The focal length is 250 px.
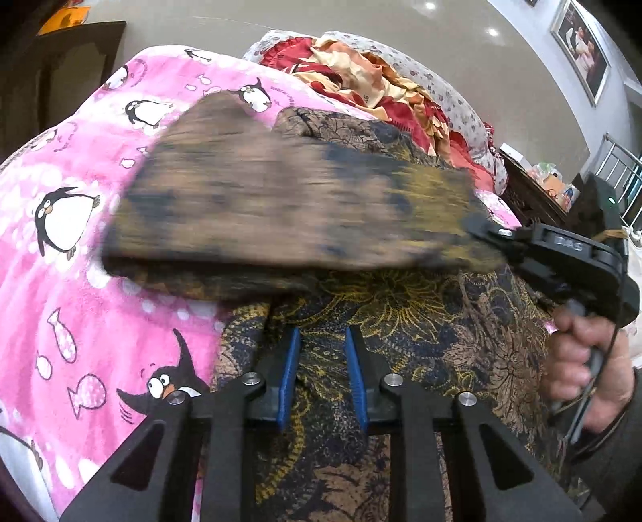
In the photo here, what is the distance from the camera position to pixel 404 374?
126 millimetres

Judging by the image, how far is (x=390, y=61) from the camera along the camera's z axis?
676 millimetres

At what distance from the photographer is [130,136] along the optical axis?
137 mm

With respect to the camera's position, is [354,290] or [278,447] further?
[354,290]

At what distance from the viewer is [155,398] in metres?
0.070

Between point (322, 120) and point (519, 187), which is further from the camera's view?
point (519, 187)

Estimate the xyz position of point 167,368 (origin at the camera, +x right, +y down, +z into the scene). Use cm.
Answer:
(-6.4, 4.2, 8.1)

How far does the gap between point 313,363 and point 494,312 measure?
225mm

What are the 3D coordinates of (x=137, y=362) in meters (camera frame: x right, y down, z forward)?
(-0.076, 0.039, 0.075)

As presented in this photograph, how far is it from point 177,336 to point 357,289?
0.360 feet

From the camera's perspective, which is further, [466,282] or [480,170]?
[480,170]

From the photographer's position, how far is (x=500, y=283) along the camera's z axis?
268mm

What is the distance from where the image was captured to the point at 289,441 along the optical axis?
81mm

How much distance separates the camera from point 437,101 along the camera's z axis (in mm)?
765

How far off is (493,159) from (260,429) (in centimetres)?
138.5

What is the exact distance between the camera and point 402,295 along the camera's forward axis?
0.173 m

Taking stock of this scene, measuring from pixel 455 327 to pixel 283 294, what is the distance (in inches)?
5.56
